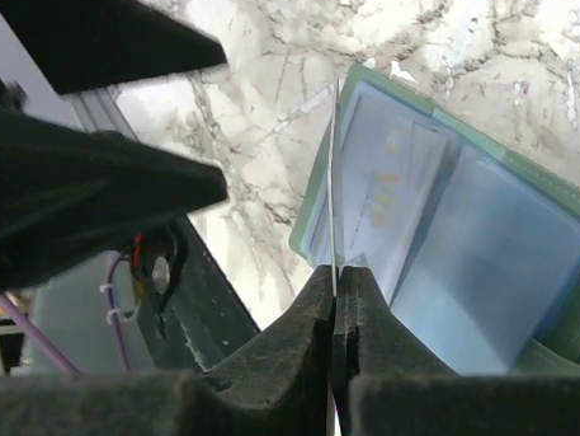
Figure out whether pixel x=12, y=202 or pixel x=353, y=156 is nearer the camera.
pixel x=12, y=202
What's the distance to pixel x=177, y=32 from the camera position? Roughly is fine. Spell it out.
twenty-three centimetres
Pixel x=12, y=202 to pixel x=353, y=156, how far? Roughly is fine. Spell it out.
fourteen centimetres
How far is pixel x=84, y=4 from pixel x=177, y=32? Roughly is fine. Spell it out.
three centimetres
How much farther from the camera is pixel x=109, y=184 than pixel x=276, y=365? Roughly is fine. Spell it out.
ten centimetres
Now find how far pixel x=454, y=314 is from pixel x=276, y=365. Roughly is fine. Spell it out.
fourteen centimetres
Camera-to-pixel x=454, y=314 range? Roughly is fine. Spell it out.
twenty centimetres
Can you tell if pixel x=84, y=4 is more than 51 centimetres away from the camera? (yes/no)
no
